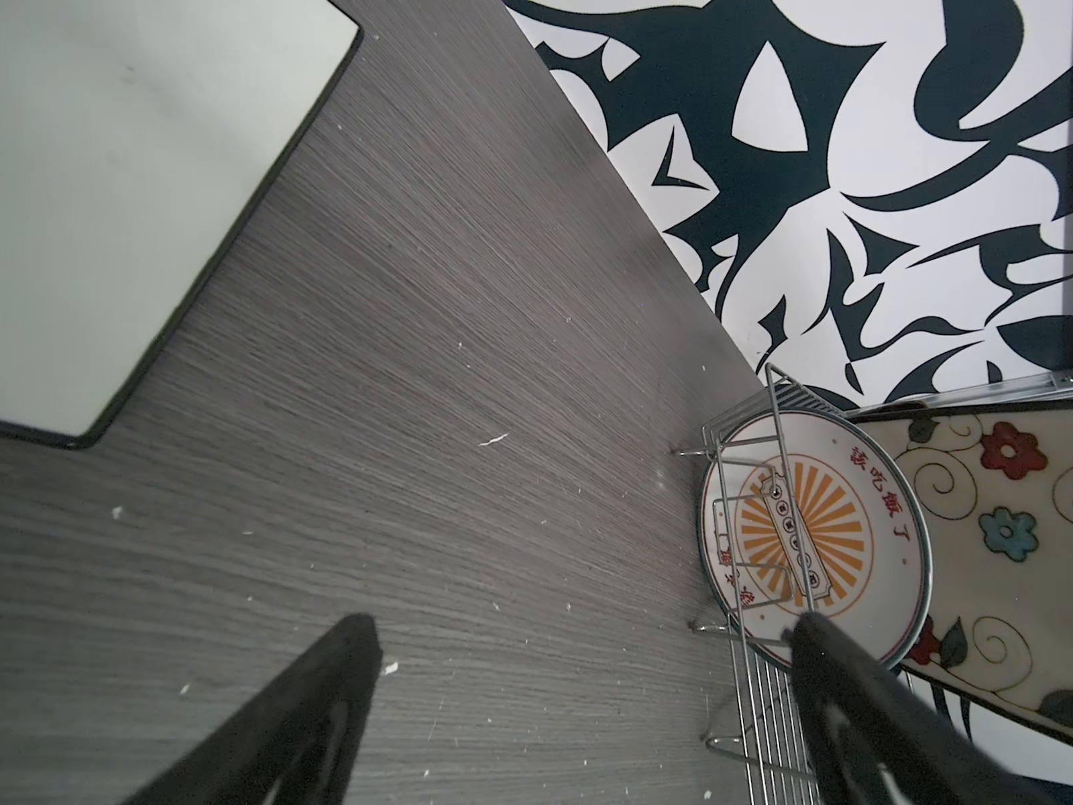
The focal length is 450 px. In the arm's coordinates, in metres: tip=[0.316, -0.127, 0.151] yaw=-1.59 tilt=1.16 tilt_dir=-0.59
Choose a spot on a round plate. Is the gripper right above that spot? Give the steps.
Round plate: pixel (872, 563)
Spot straight below the gripper: (292, 626)
Gap right in the picture ≈ 0.328 m
Gap up in the picture ≈ 0.028 m
Picture right, in the arm's axes = (cos(yaw), sin(yaw)) = (cos(-1.59), sin(-1.59)) = (-0.019, -1.000)
Picture up, in the arm's axes = (-sin(yaw), cos(yaw)) = (1.000, -0.019)
Move = gap right × picture right + gap up × picture up = 0.328 × (-0.019, -1.000) + 0.028 × (1.000, -0.019) = (0.022, -0.329) m
Goal = tip + move = (0.316, -0.127) + (0.022, -0.329) = (0.338, -0.456) m
Length of the move = √(0.022² + (-0.329)²) = 0.330 m
Lined up (within 0.02 m)? 0.330 ≥ 0.02, so no
